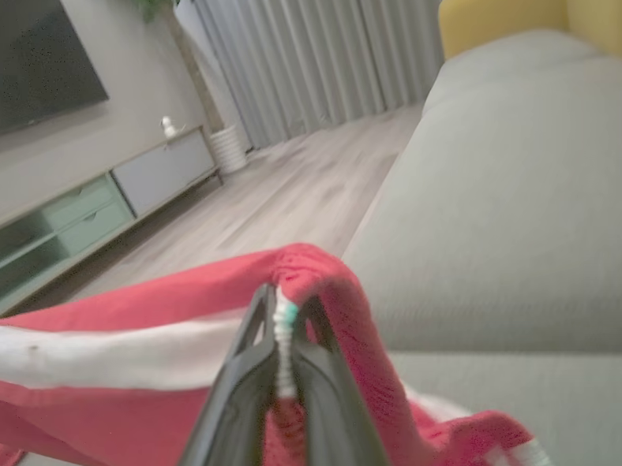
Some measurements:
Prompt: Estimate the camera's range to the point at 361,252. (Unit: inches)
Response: 23.1 inches

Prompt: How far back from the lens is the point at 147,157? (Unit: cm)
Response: 245.7 centimeters

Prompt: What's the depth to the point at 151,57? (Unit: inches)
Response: 120.7 inches

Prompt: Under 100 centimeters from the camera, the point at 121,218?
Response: no

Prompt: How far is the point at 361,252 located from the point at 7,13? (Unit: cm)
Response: 261.6 centimeters

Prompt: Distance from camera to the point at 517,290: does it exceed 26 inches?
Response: no

